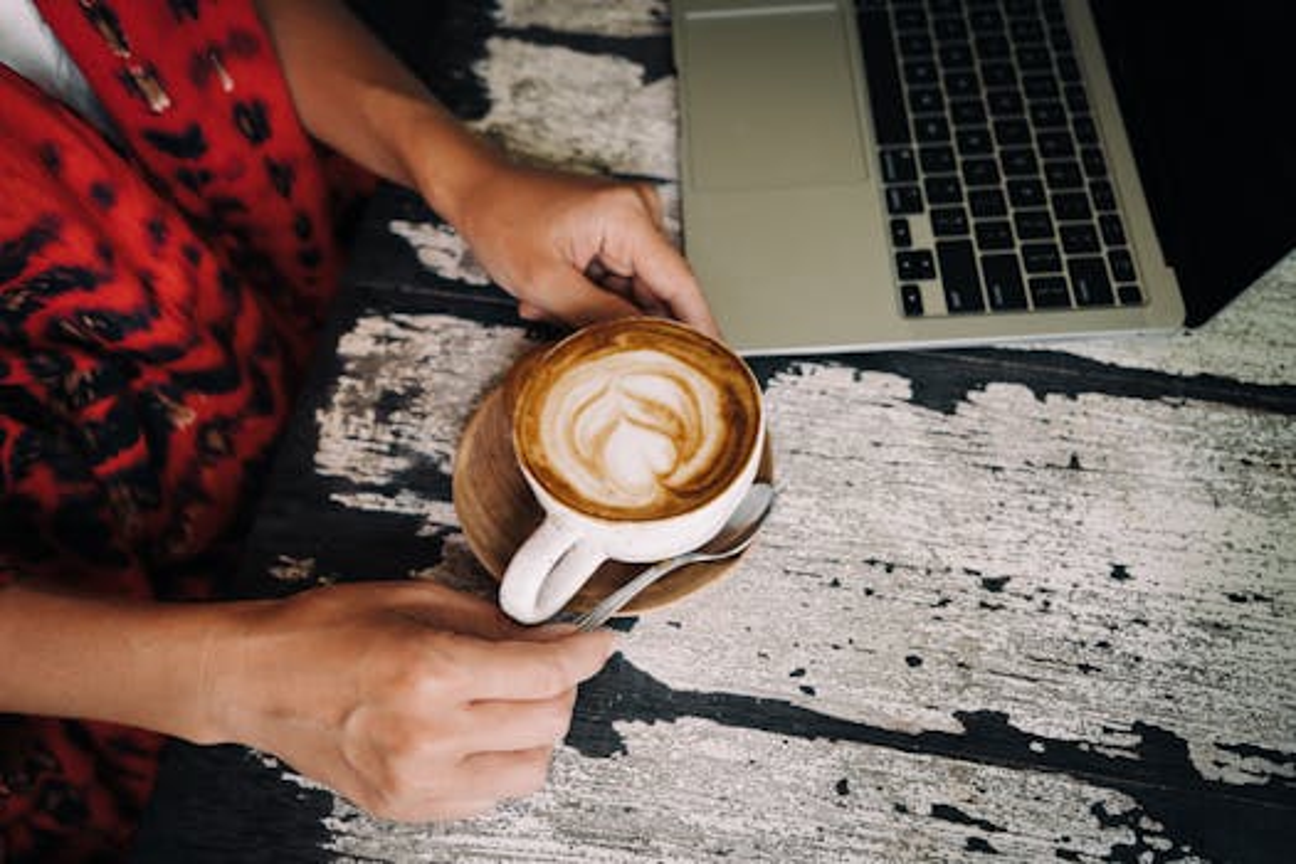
[request] Is point (1168, 129) or is the white coffee cup the farther one from the camera?
[reply] Comparing how far point (1168, 129) and the white coffee cup are from the camera, the farther is point (1168, 129).
[request] Depth reading at the saucer?
[reply] The estimated depth of the saucer from the camera is 0.555 metres.
[request] What's the depth of the metal spoon in this frame?
[reply] The distance between the lens and the metal spoon is 0.542 metres.
[request] Checking: how far is point (1104, 401) from my camera right now?
[reply] Looking through the camera, point (1104, 401) is about 0.591 metres away.
